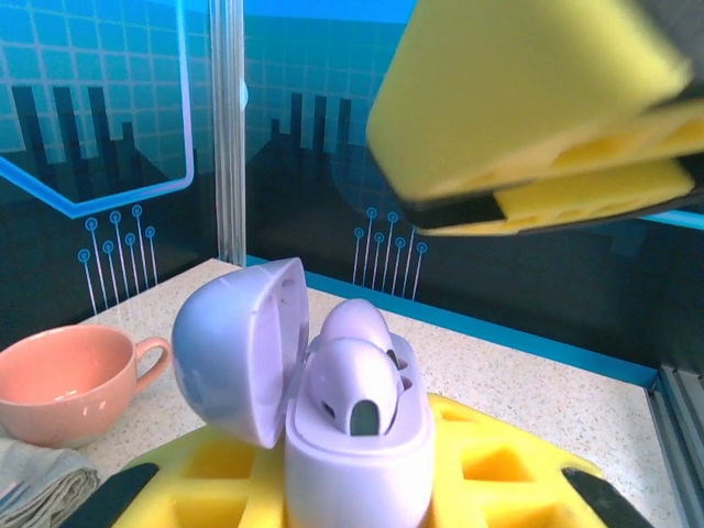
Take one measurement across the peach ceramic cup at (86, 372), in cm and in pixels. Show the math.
Real span ≈ 11.7 cm
Endpoints: (86, 325), (86, 443)
Span in the image = 443 - 325 = 118 px
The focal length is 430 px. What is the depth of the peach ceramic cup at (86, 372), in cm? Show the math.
Distance from the camera = focal length · real span / span in the image = 430 · 11.7 / 118 = 42.6 cm
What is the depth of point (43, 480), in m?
0.311
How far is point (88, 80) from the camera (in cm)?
51.9
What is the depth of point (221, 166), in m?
0.754
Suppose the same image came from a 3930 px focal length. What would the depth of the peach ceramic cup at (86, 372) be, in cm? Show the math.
Distance from the camera = focal length · real span / span in the image = 3930 · 11.7 / 118 = 389.7 cm
